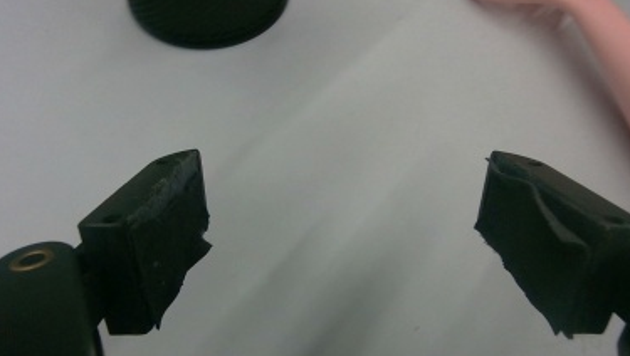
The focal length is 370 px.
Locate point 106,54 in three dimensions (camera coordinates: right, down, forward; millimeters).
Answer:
(-99, -59, 176)

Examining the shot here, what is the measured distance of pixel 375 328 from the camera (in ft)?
0.407

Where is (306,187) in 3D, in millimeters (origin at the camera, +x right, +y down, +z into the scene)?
(-3, 4, 148)

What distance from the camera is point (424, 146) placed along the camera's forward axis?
0.158 m

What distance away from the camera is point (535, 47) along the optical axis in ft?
0.616

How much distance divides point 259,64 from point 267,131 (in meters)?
0.039

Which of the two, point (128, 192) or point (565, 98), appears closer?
point (128, 192)

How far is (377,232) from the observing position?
140 mm

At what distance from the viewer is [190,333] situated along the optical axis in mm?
122

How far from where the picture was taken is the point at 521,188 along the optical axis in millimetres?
83

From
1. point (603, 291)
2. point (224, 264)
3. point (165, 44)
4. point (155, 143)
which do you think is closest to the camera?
point (603, 291)

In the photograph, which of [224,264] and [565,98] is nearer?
[224,264]

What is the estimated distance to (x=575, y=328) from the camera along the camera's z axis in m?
0.070

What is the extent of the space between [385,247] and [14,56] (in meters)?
0.191

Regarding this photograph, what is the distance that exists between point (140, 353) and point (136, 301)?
0.205 ft

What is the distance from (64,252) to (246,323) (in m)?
0.071

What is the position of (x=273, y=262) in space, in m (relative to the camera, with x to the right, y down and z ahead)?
(-0.015, 0.031, 0.133)

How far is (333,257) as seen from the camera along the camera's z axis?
135 millimetres

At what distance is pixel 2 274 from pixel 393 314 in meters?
0.108

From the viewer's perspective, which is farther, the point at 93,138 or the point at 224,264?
the point at 93,138

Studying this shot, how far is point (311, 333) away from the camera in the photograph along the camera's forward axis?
0.403ft

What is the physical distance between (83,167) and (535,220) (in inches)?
6.27

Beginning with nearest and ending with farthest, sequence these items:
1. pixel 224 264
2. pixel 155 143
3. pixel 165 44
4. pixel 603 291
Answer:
1. pixel 603 291
2. pixel 224 264
3. pixel 155 143
4. pixel 165 44
